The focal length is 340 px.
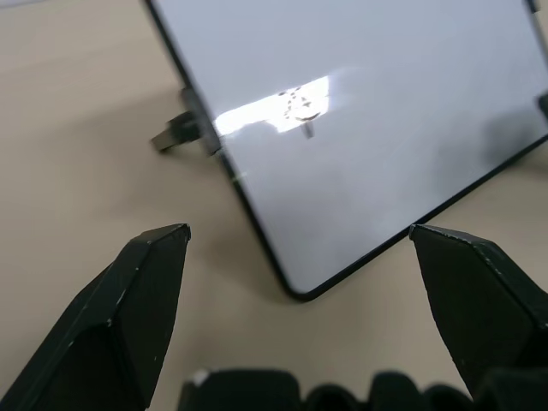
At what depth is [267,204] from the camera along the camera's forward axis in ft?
0.556

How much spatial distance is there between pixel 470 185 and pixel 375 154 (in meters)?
0.078

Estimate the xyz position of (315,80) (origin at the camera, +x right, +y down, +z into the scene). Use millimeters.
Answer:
(23, -70, 184)

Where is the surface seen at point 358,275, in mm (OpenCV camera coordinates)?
(48, 38, 190)

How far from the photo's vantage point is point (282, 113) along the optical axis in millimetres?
175

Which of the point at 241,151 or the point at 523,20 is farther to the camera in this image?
the point at 523,20

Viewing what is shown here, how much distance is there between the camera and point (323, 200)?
181 mm

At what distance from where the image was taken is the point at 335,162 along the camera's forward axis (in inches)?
7.28

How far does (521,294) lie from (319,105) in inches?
5.59

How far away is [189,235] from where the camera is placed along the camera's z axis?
4.78 inches

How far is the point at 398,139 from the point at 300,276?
0.102 m

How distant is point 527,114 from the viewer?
248 mm

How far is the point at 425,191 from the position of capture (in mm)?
208

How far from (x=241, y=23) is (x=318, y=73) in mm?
48

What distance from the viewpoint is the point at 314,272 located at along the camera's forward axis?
176mm

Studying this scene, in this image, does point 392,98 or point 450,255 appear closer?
point 450,255

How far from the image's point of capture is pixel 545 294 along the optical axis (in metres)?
0.064

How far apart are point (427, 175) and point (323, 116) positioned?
7.9 cm

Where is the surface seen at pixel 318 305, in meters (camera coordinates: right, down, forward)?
(0.024, 0.052, 0.180)

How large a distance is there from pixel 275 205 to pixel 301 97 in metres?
0.060

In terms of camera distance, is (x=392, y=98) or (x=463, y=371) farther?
(x=392, y=98)

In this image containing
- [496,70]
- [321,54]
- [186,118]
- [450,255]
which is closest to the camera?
[450,255]

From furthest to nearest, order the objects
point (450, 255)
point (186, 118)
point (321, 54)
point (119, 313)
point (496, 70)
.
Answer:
1. point (496, 70)
2. point (321, 54)
3. point (186, 118)
4. point (450, 255)
5. point (119, 313)
